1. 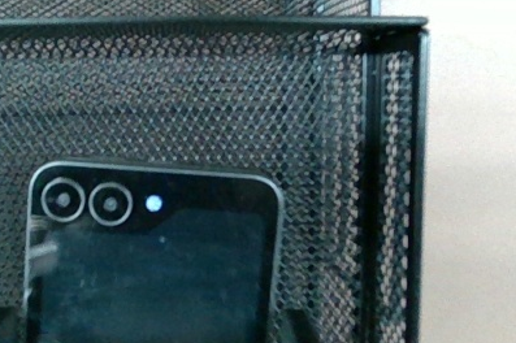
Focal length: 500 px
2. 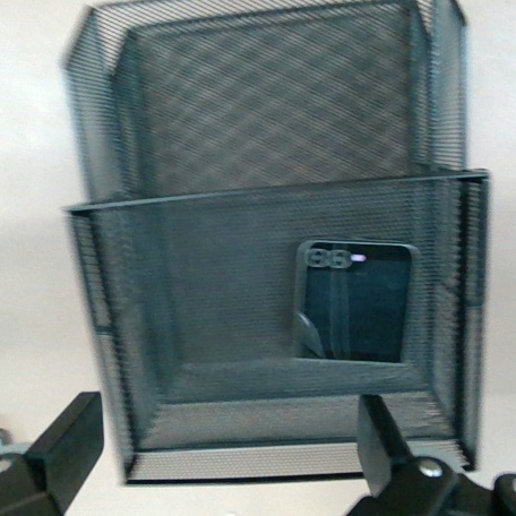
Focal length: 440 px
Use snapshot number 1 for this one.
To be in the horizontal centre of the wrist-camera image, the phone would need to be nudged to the right.
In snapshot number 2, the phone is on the right.
